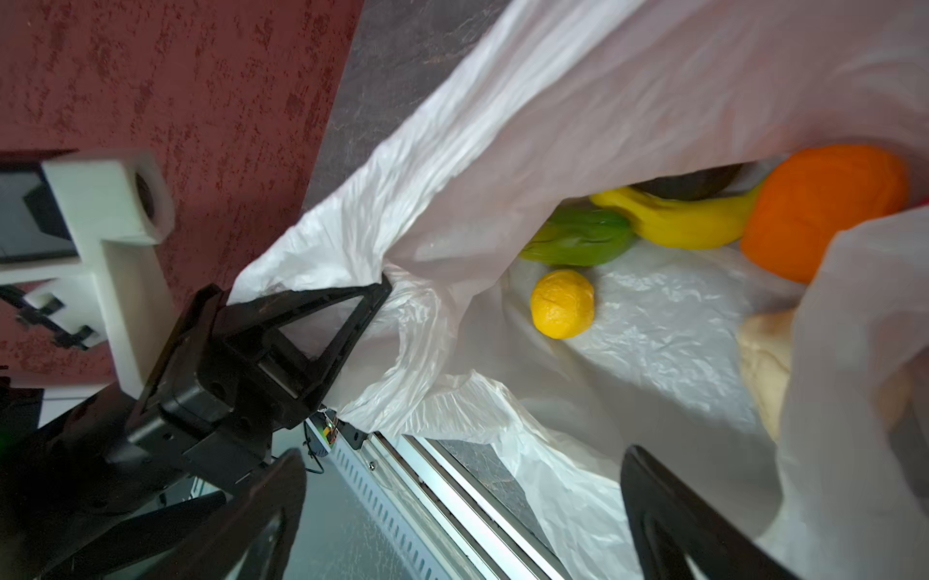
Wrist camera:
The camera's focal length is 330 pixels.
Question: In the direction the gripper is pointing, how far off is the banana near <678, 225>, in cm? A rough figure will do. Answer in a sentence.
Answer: Looking down the gripper's axis, the fingertips are behind the banana near <678, 225> by 17 cm.

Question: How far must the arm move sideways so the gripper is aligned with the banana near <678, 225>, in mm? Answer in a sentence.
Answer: Measured sideways from the fingers, the position of the banana near <678, 225> is 156 mm right.

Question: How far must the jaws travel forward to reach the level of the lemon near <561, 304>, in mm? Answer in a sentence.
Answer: The forward distance from the fingertips along the gripper's axis to the lemon near <561, 304> is 166 mm.

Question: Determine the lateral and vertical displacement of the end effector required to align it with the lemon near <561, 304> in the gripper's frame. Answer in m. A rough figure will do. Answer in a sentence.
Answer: The in-plane displacement from the gripper axis to the lemon near <561, 304> amounts to 0.08 m right and 0.04 m down.

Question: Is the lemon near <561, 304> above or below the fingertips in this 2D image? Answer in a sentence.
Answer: In the 2D image, the lemon near <561, 304> is above the fingertips.

